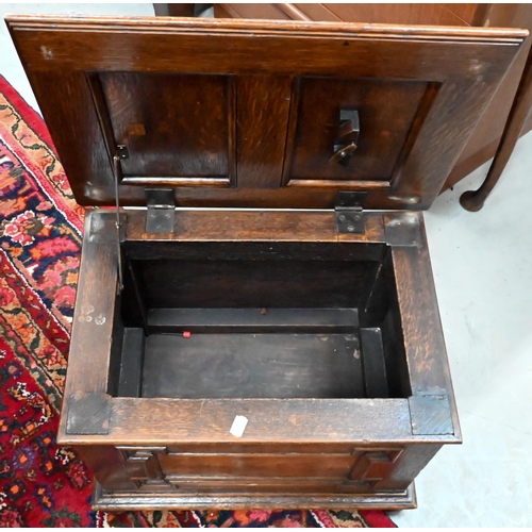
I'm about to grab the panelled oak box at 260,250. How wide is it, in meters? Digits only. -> 0.51
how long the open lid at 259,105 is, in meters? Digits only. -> 0.61
